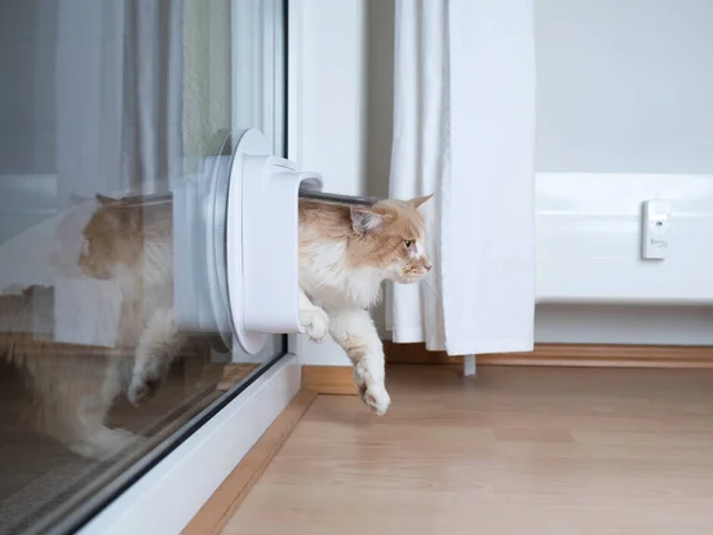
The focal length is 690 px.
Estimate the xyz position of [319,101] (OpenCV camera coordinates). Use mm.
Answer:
(-89, -401, 1666)

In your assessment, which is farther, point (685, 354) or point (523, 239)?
point (685, 354)

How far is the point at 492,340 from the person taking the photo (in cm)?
163

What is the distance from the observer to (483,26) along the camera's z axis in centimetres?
160

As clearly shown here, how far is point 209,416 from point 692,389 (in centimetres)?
133

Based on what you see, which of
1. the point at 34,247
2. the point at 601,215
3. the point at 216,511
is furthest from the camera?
the point at 601,215

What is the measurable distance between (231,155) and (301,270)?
219 millimetres

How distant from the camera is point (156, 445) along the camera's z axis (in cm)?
79

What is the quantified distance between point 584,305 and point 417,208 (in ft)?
3.23

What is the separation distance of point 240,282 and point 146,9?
445 millimetres

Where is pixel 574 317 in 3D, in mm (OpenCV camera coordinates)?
(709, 162, 2245)

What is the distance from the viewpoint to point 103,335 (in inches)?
25.9

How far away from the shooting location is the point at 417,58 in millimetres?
1659

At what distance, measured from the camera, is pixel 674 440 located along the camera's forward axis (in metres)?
1.26

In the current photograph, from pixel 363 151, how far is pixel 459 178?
40 cm

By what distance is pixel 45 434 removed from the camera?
55cm

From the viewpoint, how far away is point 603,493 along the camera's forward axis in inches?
38.3

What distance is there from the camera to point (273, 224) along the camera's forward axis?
3.47ft

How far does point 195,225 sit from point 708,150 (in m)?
1.86

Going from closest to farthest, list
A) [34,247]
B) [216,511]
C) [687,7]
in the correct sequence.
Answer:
[34,247]
[216,511]
[687,7]

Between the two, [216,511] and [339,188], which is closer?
[216,511]

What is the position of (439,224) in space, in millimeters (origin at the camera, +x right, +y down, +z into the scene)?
(196, -102, 1624)

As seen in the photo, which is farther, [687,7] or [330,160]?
[687,7]
